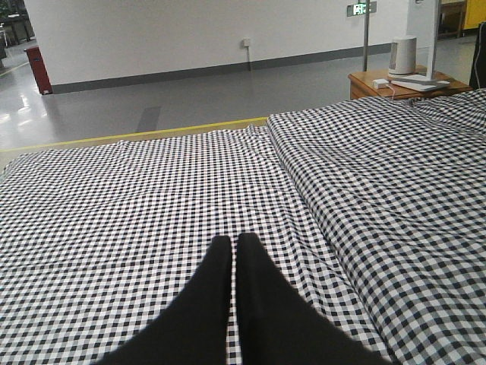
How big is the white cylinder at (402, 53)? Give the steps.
Real size ~ 18.0 cm
Edges: (402, 75), (403, 36)
Apparent size = sqrt((403 - 402)**2 + (75 - 36)**2) = 39 px
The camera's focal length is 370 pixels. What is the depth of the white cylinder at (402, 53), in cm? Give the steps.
Distance from the camera = focal length * real size / apparent size = 370 * 18.0 / 39 = 170.8 cm
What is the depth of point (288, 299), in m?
0.088
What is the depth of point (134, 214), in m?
0.993
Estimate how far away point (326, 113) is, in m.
1.313
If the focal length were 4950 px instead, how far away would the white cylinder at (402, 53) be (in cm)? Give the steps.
Distance from the camera = focal length * real size / apparent size = 4950 * 18.0 / 39 = 2284.6 cm
